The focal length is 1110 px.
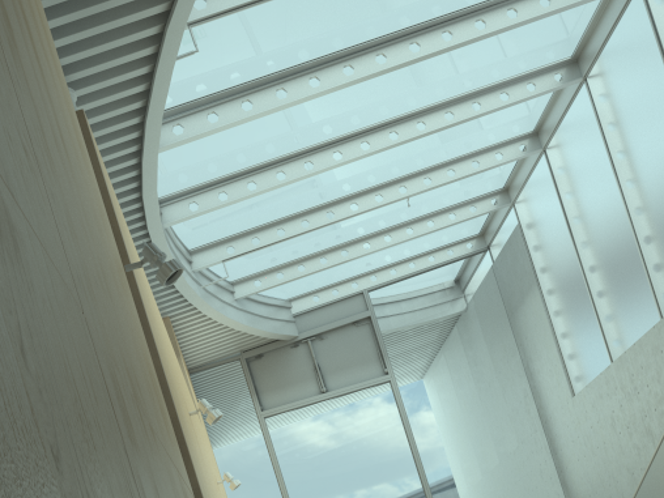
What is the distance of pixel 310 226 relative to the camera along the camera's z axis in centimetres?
1337

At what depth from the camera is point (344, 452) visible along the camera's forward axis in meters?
15.9

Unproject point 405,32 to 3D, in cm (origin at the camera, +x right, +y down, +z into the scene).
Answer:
(63, -172, 1024)

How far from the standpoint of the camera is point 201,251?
13207 mm

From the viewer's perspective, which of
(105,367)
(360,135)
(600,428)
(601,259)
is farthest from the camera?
(600,428)

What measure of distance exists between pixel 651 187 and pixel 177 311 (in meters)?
5.48

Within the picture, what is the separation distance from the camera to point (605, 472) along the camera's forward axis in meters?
13.9

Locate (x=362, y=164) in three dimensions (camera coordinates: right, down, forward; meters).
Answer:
(0.33, -0.85, 12.69)

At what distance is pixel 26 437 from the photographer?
3.11 ft

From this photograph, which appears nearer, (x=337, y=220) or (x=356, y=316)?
(x=337, y=220)

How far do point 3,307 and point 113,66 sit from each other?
6.97 metres

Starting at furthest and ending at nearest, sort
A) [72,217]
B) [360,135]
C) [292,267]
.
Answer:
1. [292,267]
2. [360,135]
3. [72,217]

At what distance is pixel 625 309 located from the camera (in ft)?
40.3

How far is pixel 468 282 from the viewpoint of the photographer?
16.9m

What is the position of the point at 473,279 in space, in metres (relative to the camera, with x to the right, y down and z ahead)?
(2.08, 0.44, 16.88)

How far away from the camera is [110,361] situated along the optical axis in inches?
85.1

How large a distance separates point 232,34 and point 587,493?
8418 mm

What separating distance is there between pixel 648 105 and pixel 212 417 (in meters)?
5.43

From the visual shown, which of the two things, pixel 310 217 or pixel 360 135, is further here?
pixel 310 217

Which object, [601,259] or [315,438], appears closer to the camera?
[601,259]

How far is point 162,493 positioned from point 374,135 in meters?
9.66

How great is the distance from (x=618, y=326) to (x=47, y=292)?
11.7 metres

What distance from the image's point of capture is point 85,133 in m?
5.64
